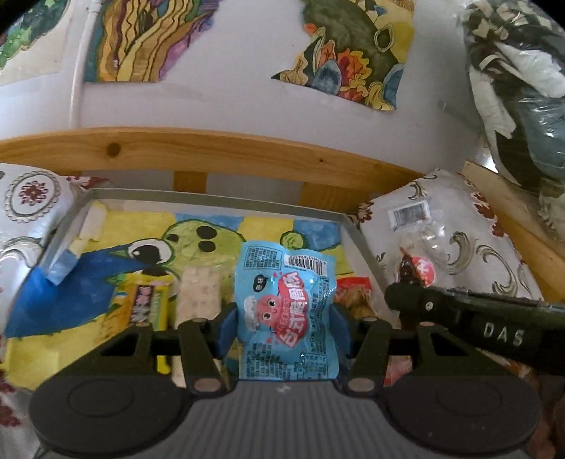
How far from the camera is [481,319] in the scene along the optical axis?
138 mm

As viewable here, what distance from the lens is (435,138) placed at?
477 millimetres

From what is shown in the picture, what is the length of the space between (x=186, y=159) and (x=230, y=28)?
0.210m

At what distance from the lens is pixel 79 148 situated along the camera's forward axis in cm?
23.9

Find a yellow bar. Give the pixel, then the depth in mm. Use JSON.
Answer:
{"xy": [145, 300], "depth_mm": 188}

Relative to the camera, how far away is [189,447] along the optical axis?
0.037 metres

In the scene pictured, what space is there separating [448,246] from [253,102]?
34.0 centimetres

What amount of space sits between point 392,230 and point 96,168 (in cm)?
39.2

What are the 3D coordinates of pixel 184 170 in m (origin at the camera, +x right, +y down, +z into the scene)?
(-0.130, -0.096, 0.311)

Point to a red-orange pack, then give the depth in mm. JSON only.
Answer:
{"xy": [353, 290], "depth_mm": 266}

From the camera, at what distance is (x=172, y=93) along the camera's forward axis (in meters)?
0.304

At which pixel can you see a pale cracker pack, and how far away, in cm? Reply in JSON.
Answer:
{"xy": [198, 293], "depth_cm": 20.3}

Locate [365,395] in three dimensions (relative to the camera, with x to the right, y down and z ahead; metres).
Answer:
(0.020, 0.037, 0.055)

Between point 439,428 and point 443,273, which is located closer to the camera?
point 439,428

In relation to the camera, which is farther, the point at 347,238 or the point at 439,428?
the point at 347,238

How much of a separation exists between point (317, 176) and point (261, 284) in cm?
26.3

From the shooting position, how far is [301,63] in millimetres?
334

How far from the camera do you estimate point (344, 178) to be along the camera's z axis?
38.5 cm

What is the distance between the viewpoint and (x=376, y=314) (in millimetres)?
250

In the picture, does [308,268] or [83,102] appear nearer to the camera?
[308,268]

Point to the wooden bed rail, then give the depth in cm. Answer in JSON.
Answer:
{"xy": [219, 148], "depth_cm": 30.9}
